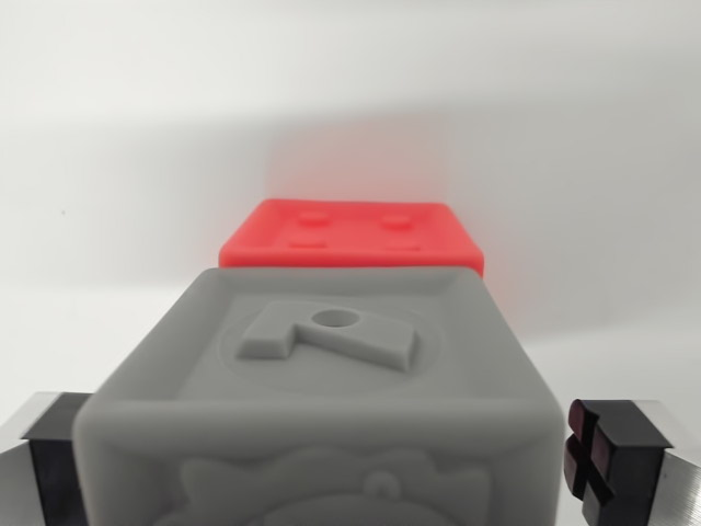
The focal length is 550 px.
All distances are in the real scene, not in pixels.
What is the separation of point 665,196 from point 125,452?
153mm

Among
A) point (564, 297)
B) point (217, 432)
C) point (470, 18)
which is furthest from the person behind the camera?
point (564, 297)

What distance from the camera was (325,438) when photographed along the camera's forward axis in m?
0.065

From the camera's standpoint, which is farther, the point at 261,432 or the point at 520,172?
the point at 520,172

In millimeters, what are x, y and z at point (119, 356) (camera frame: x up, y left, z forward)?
(-29, 75, 176)

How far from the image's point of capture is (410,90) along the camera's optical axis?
0.151 meters

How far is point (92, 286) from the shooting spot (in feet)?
0.555

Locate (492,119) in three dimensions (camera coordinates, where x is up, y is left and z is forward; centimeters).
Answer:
(4.0, -3.7, 15.3)

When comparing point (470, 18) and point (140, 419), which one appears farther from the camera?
point (470, 18)

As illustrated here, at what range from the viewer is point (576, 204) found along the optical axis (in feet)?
0.523

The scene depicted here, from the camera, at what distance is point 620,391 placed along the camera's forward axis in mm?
177

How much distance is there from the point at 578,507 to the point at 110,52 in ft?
0.661

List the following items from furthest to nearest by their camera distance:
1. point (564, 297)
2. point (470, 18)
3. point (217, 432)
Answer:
1. point (564, 297)
2. point (470, 18)
3. point (217, 432)

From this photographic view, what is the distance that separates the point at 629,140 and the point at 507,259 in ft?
0.150

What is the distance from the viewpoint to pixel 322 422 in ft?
0.215

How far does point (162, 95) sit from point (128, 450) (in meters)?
0.114

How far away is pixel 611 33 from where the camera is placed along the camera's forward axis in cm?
14.6

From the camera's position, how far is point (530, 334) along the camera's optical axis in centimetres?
17.1

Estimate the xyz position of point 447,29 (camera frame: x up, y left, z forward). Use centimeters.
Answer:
(6.2, -2.3, 14.6)

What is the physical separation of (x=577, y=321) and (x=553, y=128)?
5.9cm

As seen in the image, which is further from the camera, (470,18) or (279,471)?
(470,18)

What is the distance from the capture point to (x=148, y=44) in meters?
0.148

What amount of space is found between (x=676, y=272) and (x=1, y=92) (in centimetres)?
19.8
